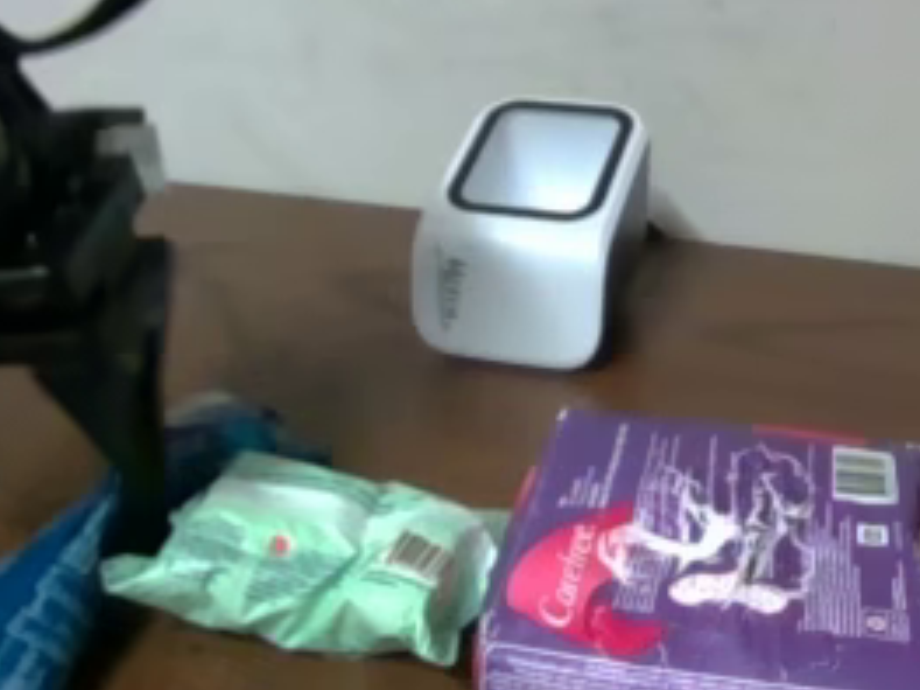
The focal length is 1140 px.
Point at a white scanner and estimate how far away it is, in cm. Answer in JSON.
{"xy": [529, 229], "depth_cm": 47.7}
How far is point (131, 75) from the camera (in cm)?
68.8
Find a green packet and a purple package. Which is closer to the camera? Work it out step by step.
Green packet: at (327, 562), depth ≈ 33.8 cm
Purple package: at (718, 667), depth ≈ 27.1 cm
Compare the depths: 27.1 < 33.8
Closer: purple package
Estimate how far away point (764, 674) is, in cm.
26.9
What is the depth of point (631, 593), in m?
0.288
